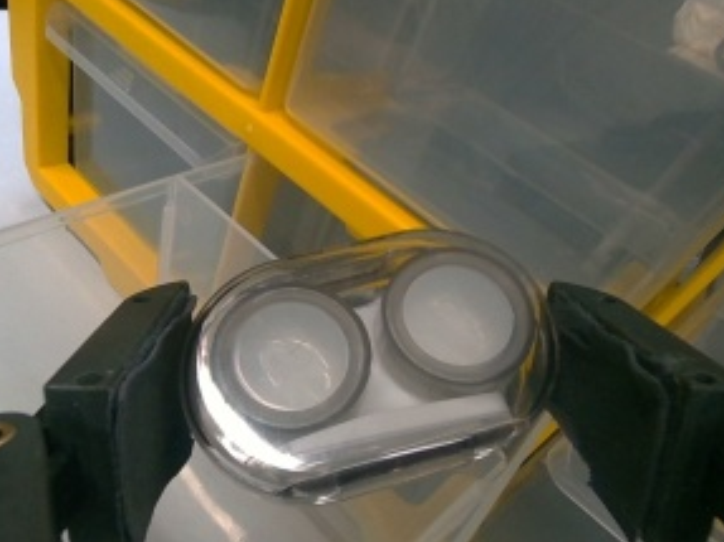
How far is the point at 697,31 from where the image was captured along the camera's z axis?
0.339ft

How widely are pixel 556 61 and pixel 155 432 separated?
107 mm

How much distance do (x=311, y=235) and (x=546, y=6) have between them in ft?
0.30

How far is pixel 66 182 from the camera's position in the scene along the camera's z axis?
0.25 m

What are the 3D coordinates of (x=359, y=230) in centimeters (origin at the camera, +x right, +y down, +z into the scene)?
(-0.1, -1.2, 15.8)

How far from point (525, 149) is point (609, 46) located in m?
0.03

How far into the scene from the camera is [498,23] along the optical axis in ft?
0.41

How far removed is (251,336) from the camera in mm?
76

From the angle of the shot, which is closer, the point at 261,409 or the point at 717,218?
the point at 261,409

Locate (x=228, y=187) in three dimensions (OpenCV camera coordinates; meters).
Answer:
(-0.044, -0.027, 0.177)

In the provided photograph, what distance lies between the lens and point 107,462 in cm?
6.3

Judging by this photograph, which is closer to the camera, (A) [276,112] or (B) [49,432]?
(B) [49,432]

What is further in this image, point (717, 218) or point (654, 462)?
point (717, 218)

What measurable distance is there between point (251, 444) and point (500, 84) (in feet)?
0.33

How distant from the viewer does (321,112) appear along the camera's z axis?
6.34 inches

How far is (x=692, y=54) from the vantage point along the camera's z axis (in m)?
0.10

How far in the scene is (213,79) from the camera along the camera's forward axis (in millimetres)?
178
